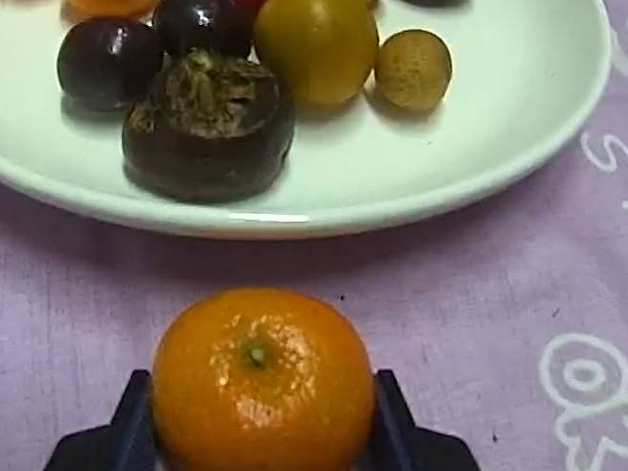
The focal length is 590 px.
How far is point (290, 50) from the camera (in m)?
0.154
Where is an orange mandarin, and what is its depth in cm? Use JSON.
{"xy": [264, 394], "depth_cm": 10.1}
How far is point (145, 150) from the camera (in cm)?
14.1
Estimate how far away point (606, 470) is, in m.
0.122
